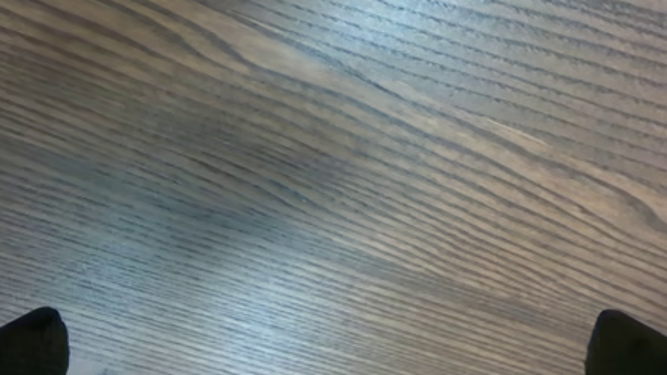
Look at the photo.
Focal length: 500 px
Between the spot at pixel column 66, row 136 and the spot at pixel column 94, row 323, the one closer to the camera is the spot at pixel column 66, row 136.
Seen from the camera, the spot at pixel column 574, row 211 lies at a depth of 225 mm.
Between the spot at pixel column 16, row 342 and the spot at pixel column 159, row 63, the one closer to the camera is the spot at pixel column 16, row 342.
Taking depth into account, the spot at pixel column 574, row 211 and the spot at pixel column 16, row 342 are 215 mm apart.
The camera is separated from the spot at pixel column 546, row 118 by 206 mm.
